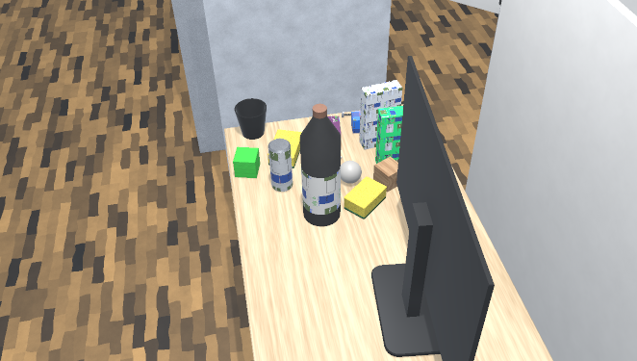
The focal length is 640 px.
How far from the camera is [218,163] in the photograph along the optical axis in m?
2.939

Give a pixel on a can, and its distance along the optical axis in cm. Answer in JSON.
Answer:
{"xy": [280, 165], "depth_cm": 150.2}

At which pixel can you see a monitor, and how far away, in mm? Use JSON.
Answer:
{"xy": [432, 254], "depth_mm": 1134}

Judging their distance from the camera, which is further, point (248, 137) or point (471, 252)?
point (248, 137)

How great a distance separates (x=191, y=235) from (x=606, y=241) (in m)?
1.696

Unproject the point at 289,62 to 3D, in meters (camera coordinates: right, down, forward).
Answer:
(-0.096, -0.387, 2.068)

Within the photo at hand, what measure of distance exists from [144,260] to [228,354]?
569mm

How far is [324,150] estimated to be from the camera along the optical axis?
132.3 centimetres

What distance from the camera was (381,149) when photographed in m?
1.572

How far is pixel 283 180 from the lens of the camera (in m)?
1.538

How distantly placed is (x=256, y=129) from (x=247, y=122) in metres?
0.036

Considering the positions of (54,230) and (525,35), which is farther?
(54,230)

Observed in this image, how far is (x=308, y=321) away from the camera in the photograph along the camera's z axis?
1.297 meters

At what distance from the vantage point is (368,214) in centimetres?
150.2

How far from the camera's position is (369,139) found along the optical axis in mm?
1657

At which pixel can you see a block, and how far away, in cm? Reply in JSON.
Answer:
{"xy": [386, 172], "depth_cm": 153.5}

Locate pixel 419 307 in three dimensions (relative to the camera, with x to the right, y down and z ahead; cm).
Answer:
(19.8, 25.0, 127.0)

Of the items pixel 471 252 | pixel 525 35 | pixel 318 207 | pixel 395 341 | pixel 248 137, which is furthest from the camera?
pixel 248 137

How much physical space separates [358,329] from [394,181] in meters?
0.414

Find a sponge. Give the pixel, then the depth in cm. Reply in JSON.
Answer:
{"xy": [365, 197], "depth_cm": 149.4}

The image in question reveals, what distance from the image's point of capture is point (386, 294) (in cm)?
133.1
